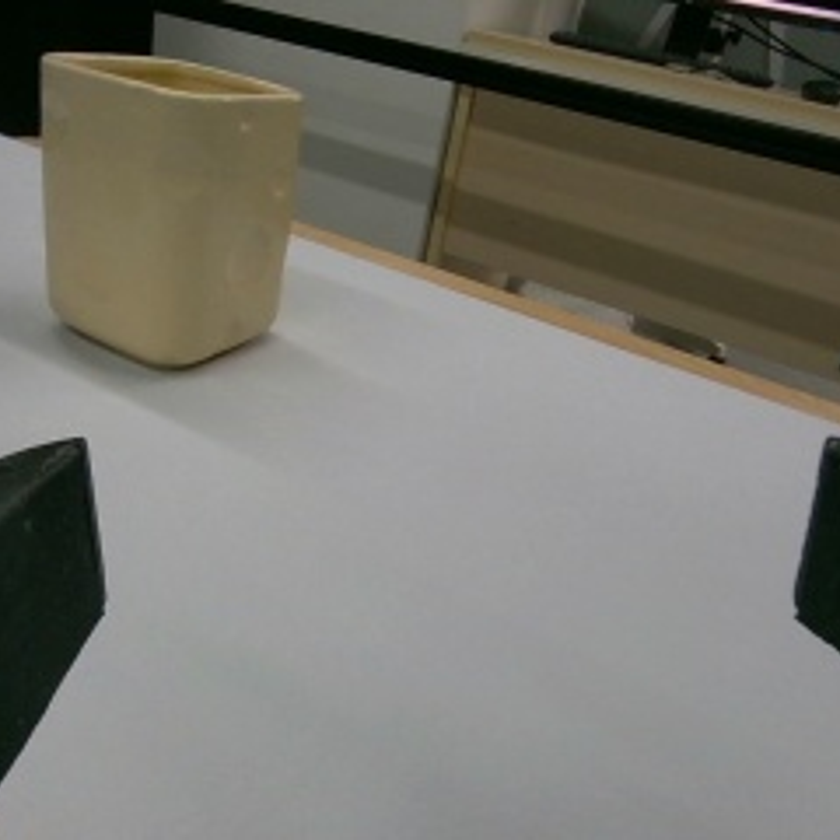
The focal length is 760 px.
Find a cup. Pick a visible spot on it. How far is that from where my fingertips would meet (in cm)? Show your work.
Where the fingertips would meet: pixel (443, 463), depth ~ 11.2 cm
Cup: pixel (169, 134), depth ~ 26.2 cm
Ahead = object depth - fingertip depth = 26.2 - 11.2 = 15.0 cm
Right of the fingertips ~ -8.3 cm
Down from the fingertips ~ -10.5 cm
Total distance = sqrt(ahead**2 + right**2 + down**2) = sqrt(15.0**2 + (-8.3)**2 + (-10.5)**2) = 20.1 cm
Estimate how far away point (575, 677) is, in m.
0.204
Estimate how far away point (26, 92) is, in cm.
117.8
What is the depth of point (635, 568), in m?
0.251
